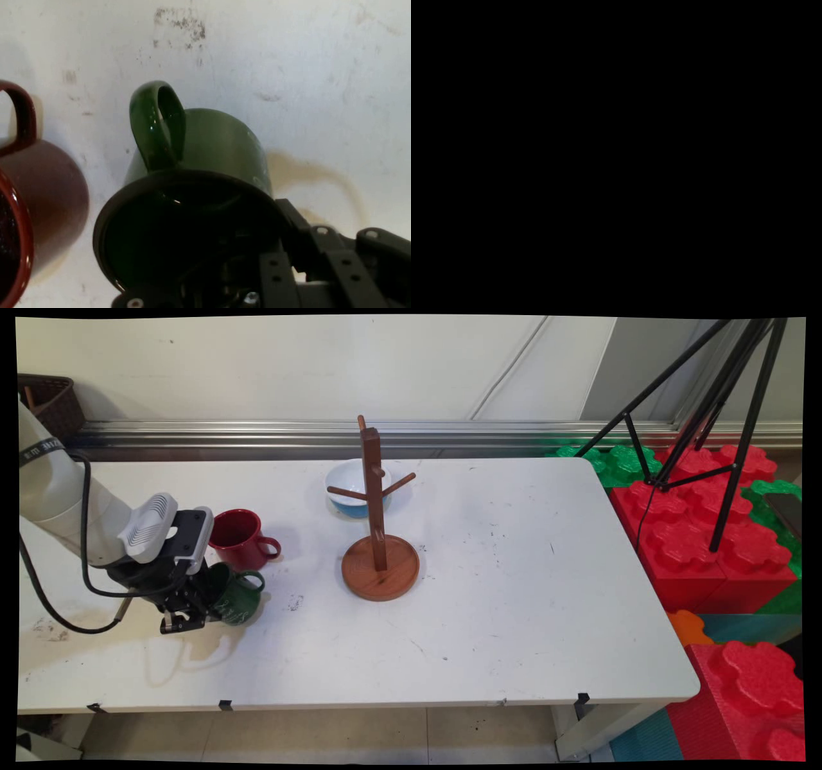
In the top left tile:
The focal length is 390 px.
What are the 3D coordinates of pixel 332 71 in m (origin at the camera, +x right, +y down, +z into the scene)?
(0.078, -0.051, 0.241)

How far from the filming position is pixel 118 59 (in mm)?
253

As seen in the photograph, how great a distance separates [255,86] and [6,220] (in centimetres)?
19.2

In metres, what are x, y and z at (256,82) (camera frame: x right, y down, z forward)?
(0.032, -0.045, 0.246)

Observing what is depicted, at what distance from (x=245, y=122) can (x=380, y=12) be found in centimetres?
10.3

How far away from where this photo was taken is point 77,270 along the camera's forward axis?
0.272 m

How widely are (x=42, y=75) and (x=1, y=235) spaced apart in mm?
113

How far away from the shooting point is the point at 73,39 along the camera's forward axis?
25.4 centimetres

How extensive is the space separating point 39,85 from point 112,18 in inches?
2.59

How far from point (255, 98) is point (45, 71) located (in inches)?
5.44

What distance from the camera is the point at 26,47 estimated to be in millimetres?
257

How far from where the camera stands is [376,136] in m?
0.244

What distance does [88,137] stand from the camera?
260mm

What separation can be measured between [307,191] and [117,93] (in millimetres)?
139

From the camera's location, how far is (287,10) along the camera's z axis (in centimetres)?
24.0

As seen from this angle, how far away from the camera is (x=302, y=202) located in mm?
252

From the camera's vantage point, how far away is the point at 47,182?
220mm

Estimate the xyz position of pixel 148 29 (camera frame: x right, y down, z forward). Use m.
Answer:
(-0.036, -0.079, 0.249)
